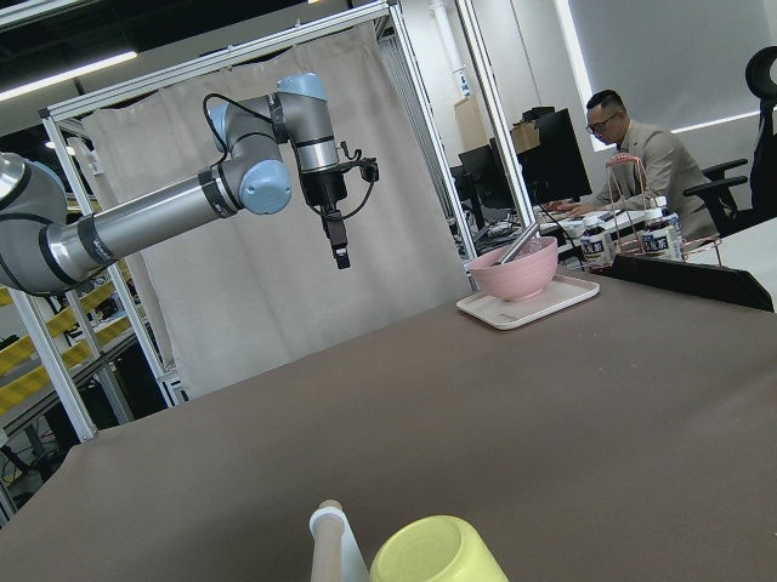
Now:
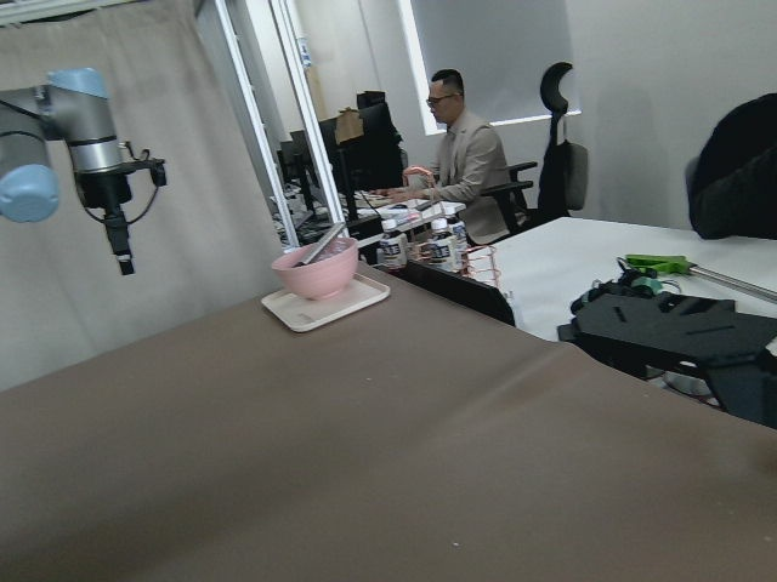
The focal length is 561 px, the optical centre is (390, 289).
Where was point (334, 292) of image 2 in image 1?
[535, 293]
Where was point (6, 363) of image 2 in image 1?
[218, 369]
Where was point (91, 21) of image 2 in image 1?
[289, 57]
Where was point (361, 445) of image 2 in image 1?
[612, 431]
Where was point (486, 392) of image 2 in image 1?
[760, 378]
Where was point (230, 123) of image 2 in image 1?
[411, 141]
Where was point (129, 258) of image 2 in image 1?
[345, 252]
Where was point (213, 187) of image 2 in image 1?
[395, 204]
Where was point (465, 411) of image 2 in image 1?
[738, 398]
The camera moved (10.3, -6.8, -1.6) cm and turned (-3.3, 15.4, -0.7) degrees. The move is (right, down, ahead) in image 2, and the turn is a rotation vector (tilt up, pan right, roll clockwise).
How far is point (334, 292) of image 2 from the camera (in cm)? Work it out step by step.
In image 1: (535, 293)
Lens distortion: small
Without the rotation = (535, 293) rotated by (3.3, -15.4, 0.7) degrees = (381, 262)
Disparity in x = 381 - 334 = 47 px
Pixels from centre = 381 - 390 = -9 px
Depth = (focal length * move right - pixels from centre * move ahead) / disparity = (561 * 10.3 - (-9) * (-1.6)) / 47 = (5778.3 - 14.4) / 47 = 5763.9 / 47 = 122.6 cm
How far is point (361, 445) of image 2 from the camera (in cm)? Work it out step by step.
In image 1: (612, 431)
Lens distortion: small
Without the rotation = (612, 431) rotated by (3.3, -15.4, 0.7) degrees = (448, 391)
Disparity in x = 448 - 361 = 87 px
Pixels from centre = 448 - 390 = 58 px
Depth = (focal length * move right - pixels from centre * move ahead) / disparity = (561 * 10.3 - 58 * (-1.6)) / 87 = (5778.3 - (-92.8)) / 87 = 5871.1 / 87 = 67.5 cm
